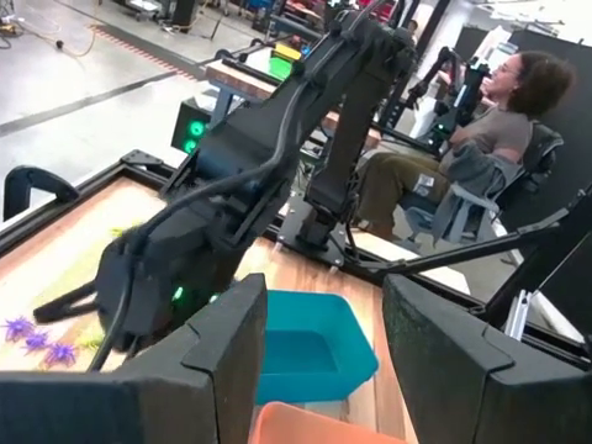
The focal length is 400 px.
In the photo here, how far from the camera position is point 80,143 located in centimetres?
249.1

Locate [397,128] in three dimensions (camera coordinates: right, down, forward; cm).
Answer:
(51.8, -47.3, 204.1)

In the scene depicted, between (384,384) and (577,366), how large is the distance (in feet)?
1.496

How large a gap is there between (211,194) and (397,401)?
40.7 centimetres

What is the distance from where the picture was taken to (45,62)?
10.764 feet

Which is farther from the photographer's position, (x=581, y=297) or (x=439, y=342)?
(x=581, y=297)

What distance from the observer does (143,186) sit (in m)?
0.722

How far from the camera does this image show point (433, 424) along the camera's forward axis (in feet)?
0.251

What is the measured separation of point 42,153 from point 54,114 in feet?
1.853

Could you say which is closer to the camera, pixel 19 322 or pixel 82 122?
pixel 19 322

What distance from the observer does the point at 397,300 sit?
0.092 meters

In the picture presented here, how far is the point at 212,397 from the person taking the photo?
5.5 cm

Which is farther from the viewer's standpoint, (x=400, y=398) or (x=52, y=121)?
(x=52, y=121)

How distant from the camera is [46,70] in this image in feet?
10.365

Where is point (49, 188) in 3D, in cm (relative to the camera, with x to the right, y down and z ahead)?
(-35.9, -4.9, 57.5)

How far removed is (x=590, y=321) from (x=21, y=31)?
5.091 meters

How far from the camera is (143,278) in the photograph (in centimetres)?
26.0
